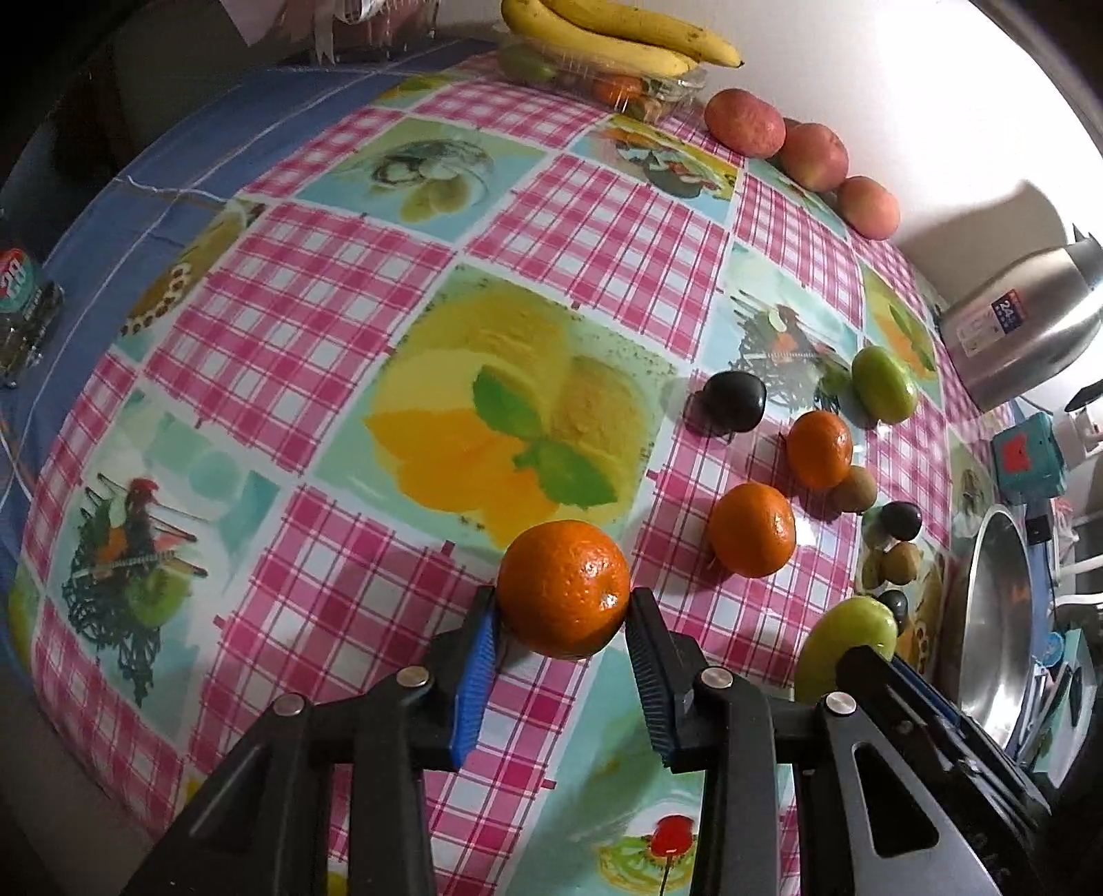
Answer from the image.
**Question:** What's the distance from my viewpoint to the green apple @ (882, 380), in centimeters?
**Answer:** roughly 18.5cm

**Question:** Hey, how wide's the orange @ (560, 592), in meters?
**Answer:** roughly 0.035m

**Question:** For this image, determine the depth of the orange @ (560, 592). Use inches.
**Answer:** roughly 4.0in

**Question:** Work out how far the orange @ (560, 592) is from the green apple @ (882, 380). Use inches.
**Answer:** roughly 8.7in

